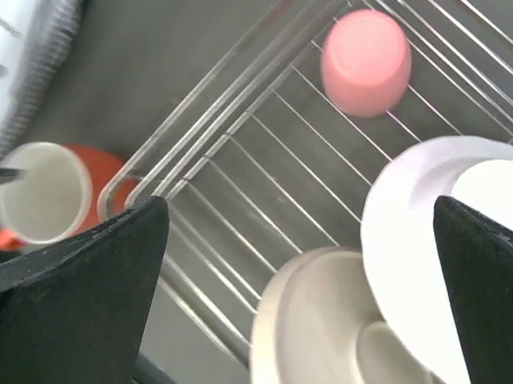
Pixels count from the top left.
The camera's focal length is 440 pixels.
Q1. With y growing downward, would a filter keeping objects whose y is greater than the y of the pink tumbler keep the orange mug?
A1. yes

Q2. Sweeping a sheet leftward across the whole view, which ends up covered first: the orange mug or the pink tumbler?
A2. the pink tumbler

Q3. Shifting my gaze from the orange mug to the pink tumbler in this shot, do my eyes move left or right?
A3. right

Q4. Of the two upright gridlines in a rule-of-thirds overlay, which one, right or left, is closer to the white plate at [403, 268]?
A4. right

